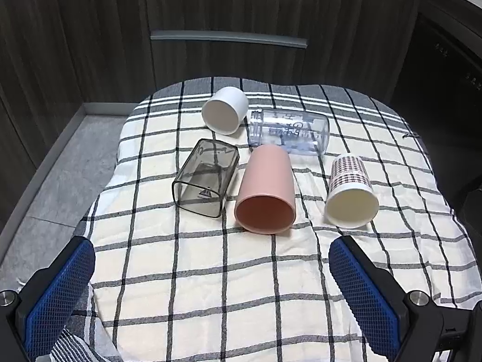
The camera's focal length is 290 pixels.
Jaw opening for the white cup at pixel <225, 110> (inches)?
The white cup at pixel <225, 110> is approximately 3 inches in width.
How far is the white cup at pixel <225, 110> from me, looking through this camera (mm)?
Along the camera's viewing axis, the white cup at pixel <225, 110> is 453 millimetres out.
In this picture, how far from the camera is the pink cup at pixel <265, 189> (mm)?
The z-distance from the camera to the pink cup at pixel <265, 189> is 312 millimetres.
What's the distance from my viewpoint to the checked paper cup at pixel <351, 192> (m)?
The checked paper cup at pixel <351, 192> lies at roughly 0.32 metres from the camera.
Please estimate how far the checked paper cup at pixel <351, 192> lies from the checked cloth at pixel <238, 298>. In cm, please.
Taking depth into account, the checked paper cup at pixel <351, 192> and the checked cloth at pixel <238, 298> are 18 centimetres apart.
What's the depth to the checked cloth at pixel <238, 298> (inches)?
The depth of the checked cloth at pixel <238, 298> is 11 inches.
